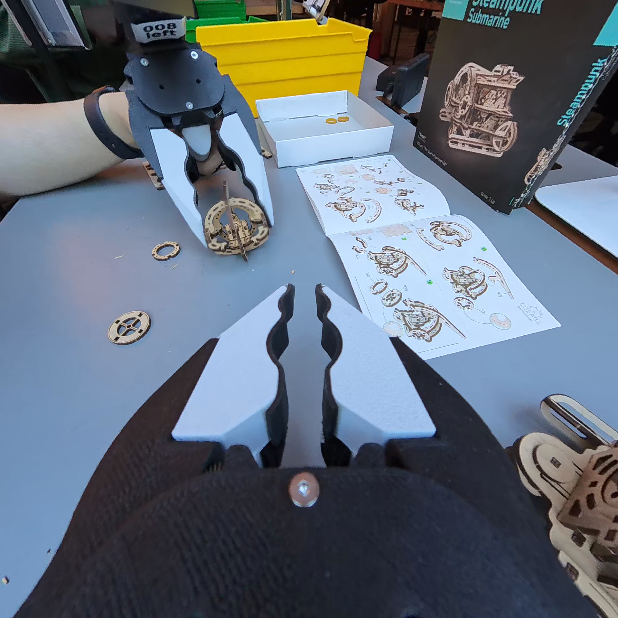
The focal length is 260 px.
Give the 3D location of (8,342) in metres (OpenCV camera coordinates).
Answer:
(-0.228, 0.026, 0.197)

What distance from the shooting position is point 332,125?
45.2 cm

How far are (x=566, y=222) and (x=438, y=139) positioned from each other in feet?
0.58

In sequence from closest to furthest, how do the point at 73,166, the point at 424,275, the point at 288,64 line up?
the point at 424,275
the point at 73,166
the point at 288,64

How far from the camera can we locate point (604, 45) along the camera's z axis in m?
0.18

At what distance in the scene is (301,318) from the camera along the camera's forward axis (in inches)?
8.09

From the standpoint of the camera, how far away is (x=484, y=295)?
0.21 m

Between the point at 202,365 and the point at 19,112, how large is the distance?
1.361 ft

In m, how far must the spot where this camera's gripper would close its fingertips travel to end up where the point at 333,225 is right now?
0.14

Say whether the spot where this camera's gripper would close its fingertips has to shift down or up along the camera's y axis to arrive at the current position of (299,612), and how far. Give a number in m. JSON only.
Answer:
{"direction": "down", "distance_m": 0.057}

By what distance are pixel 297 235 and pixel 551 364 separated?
230mm

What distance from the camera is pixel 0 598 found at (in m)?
0.12

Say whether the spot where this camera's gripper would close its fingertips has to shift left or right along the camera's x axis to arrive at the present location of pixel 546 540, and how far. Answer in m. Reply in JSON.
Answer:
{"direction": "right", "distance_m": 0.044}

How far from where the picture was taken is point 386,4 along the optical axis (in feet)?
11.22

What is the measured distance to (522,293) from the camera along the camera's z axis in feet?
0.70

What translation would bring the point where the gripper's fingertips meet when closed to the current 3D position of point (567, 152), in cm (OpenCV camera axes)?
(36.8, -20.9, 21.4)

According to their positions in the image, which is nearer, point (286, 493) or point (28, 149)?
point (286, 493)

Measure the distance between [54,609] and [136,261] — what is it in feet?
0.86

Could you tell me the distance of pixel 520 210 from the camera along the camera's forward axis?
28.5 centimetres

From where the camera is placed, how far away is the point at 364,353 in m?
0.09

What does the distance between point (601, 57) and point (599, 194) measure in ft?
0.57

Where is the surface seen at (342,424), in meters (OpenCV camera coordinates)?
(0.009, 0.031, 0.071)

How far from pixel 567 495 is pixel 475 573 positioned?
0.372ft

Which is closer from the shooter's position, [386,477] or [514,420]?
[386,477]

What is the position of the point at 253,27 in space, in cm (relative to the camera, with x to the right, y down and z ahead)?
(-11.1, -56.5, 52.0)

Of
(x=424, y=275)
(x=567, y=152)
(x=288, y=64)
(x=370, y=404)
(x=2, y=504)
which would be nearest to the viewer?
(x=370, y=404)

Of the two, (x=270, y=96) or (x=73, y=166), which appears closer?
(x=73, y=166)
